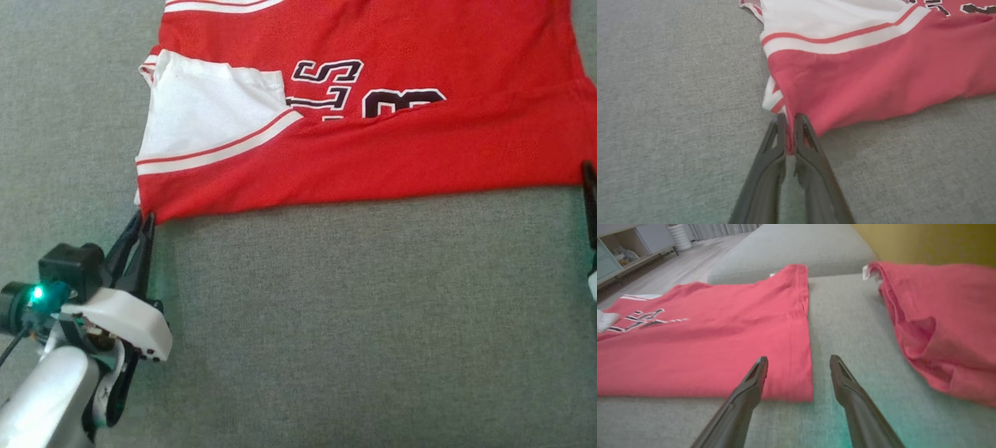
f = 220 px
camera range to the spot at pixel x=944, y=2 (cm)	22.0
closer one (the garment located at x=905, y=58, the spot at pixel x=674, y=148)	spot at pixel x=674, y=148
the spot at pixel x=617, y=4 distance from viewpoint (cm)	19.7
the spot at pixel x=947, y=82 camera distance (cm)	14.3
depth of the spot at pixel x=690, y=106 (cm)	12.9
